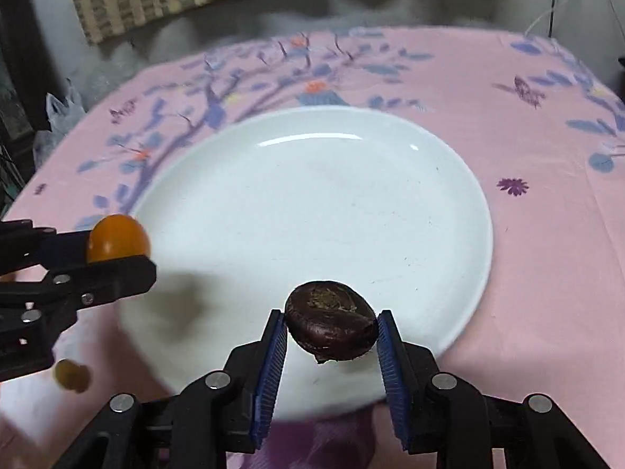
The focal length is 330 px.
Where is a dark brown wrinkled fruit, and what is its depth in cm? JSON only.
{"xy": [331, 322], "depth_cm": 11.0}
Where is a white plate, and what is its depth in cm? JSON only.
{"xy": [355, 198], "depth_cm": 24.3}
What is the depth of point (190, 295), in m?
0.204
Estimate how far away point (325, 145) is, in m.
0.279
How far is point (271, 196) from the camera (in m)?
0.256
